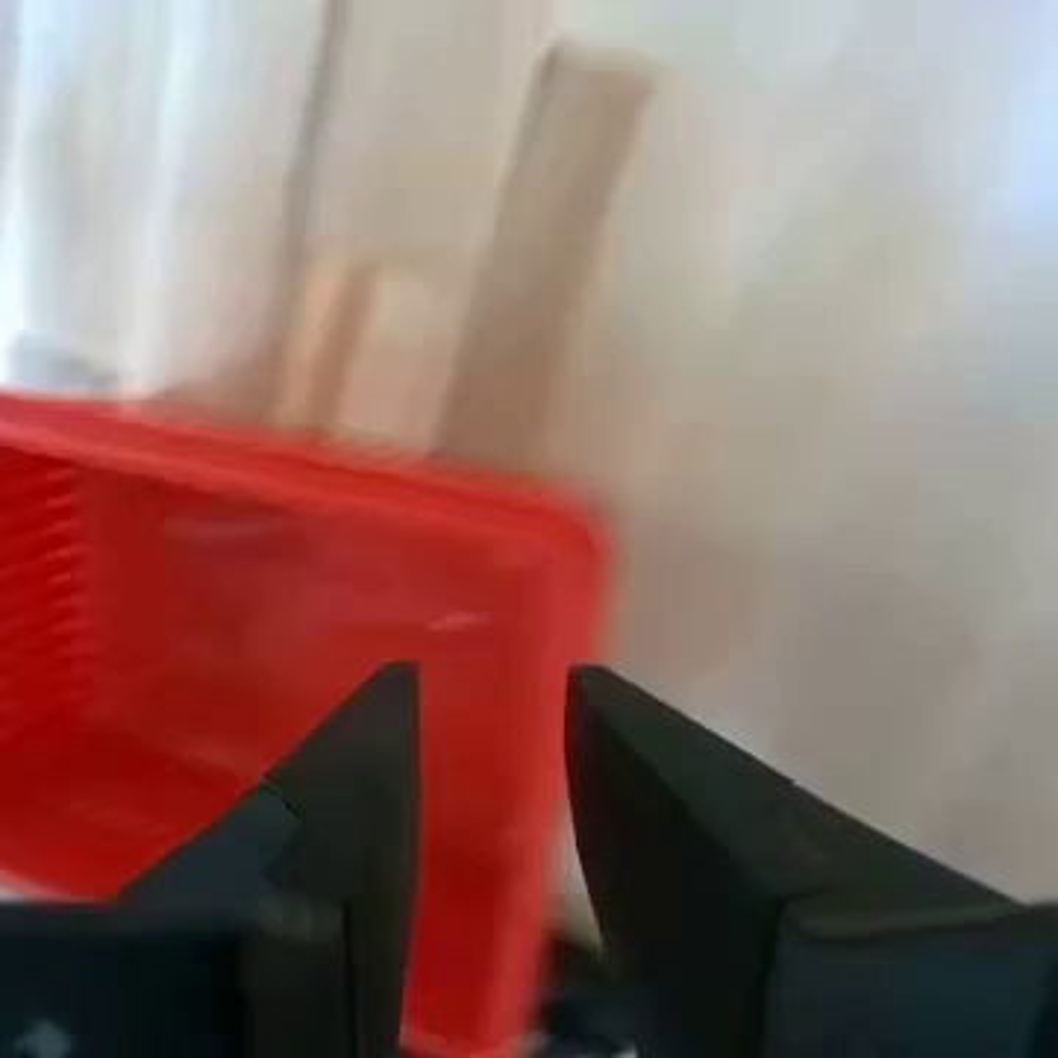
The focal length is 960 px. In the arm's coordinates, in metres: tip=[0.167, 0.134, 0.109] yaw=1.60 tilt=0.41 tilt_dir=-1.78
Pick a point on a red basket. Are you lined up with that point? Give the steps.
Red basket: at (148, 583)
Spot straight below the gripper: (663, 499)
Error right in the picture ≈ -0.139 m
Error up in the picture ≈ -0.033 m
Picture right, in the arm's axes = (cos(yaw), sin(yaw)) = (cos(1.60), sin(1.60)) = (-0.029, 1.000)
Picture up, in the arm's axes = (-sin(yaw), cos(yaw)) = (-1.000, -0.029)
Move = error right · picture right + error up · picture up = -0.139 · (-0.029, 1.000) + (-0.033) · (-1.000, -0.029) = (0.037, -0.138) m
New position = tip + move = (0.167, 0.134) + (0.037, -0.138) = (0.204, -0.004) m
Distance to move = √(0.037² + (-0.138)²) = 0.143 m
Lined up (within 0.02 m)? 0.143 ≥ 0.02, so no
